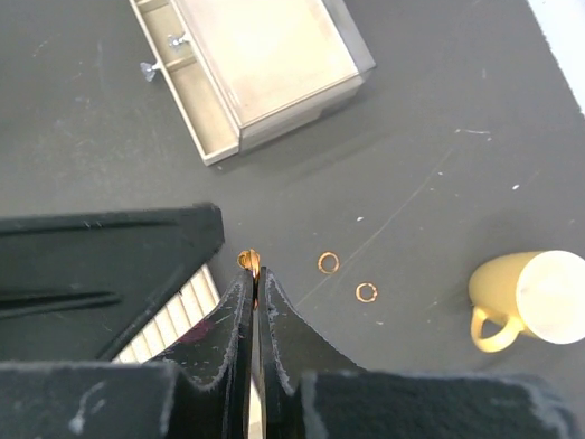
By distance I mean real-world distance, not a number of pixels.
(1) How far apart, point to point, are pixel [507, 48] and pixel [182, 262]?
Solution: 0.537 m.
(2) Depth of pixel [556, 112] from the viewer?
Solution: 0.527 m.
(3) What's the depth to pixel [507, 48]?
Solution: 0.526 m.
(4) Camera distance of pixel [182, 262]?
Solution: 0.124 m.
